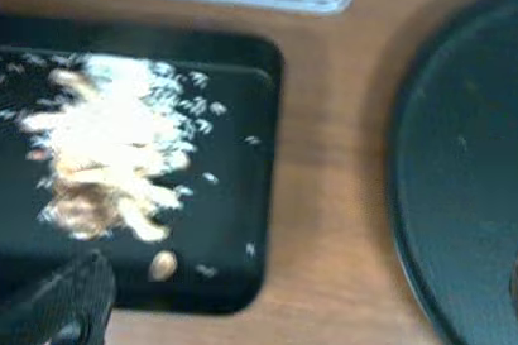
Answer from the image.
The shallow black tray @ (233, 87) sits 248 millimetres from the gripper's fingertips.
